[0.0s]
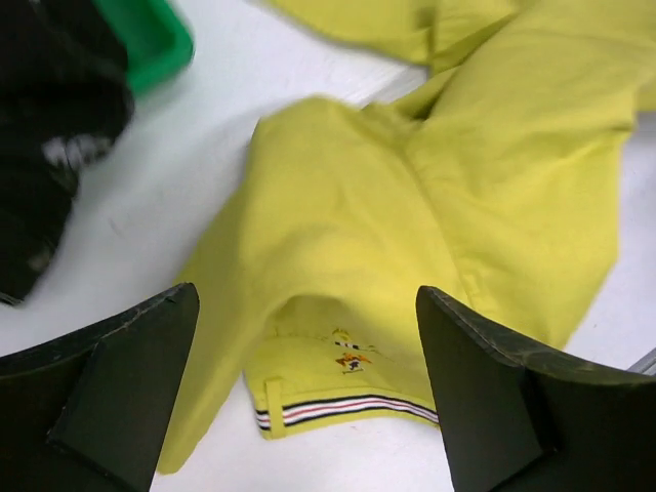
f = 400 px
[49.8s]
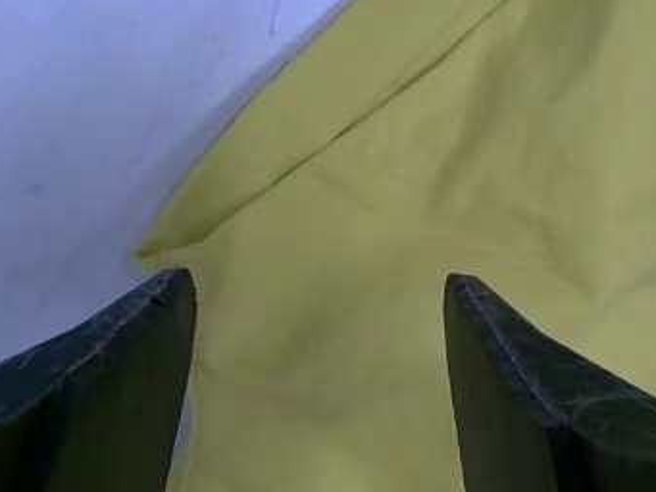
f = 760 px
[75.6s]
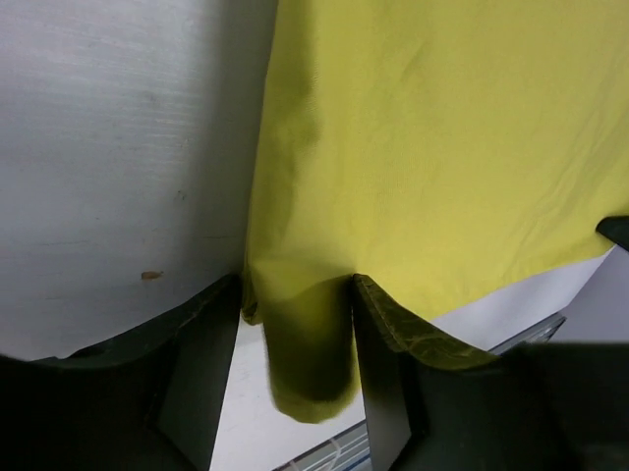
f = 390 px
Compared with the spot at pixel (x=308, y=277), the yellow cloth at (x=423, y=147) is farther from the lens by 0.021 meters.
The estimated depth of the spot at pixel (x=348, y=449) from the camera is 0.399 meters.
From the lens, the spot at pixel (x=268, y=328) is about 0.129 meters away.
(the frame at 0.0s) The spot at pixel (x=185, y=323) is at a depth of 0.140 meters.
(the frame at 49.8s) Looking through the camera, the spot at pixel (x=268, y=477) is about 0.258 meters away.
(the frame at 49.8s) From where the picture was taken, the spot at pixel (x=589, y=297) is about 0.223 meters away.
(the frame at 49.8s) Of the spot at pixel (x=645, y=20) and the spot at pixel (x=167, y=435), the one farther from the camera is the spot at pixel (x=645, y=20).
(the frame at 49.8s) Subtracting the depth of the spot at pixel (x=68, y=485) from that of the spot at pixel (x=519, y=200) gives 0.141 meters.
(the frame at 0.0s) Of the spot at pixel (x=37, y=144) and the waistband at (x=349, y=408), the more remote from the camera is the waistband at (x=349, y=408).
